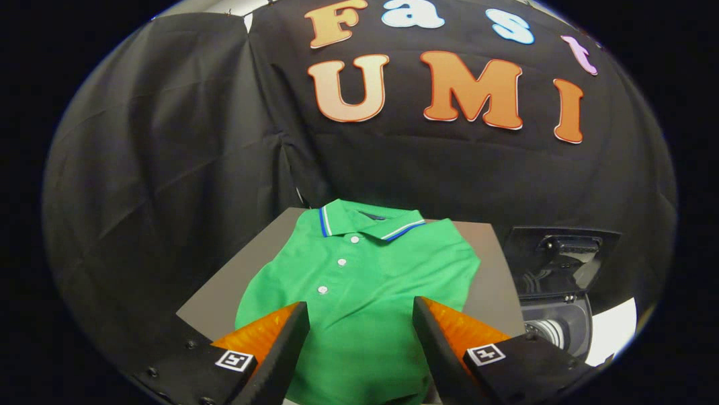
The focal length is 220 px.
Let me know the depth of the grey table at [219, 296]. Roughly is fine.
Approx. 9 inches
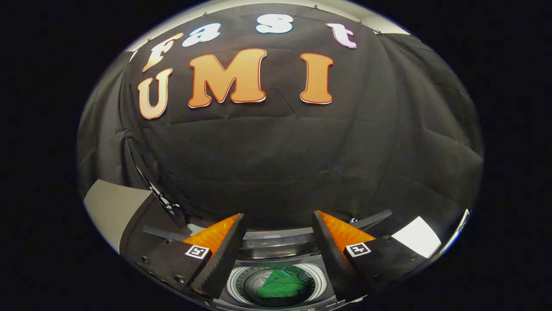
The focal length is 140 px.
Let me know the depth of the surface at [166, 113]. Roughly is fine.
Approx. 23 inches
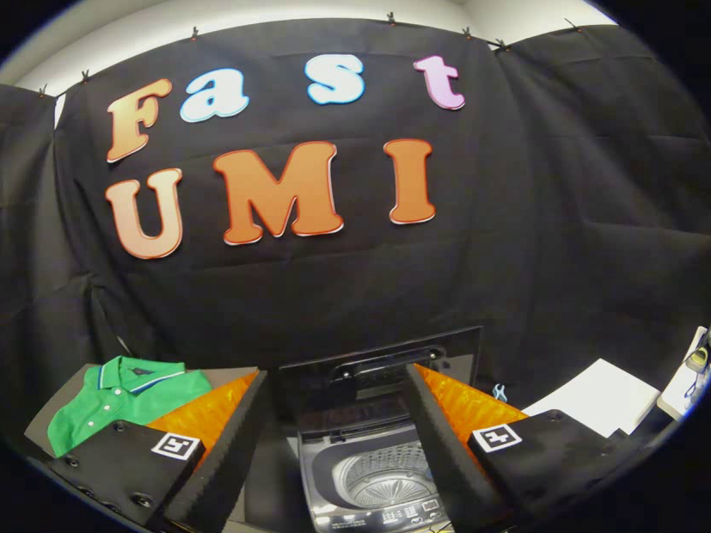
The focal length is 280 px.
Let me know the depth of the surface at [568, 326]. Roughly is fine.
Approx. 37 inches
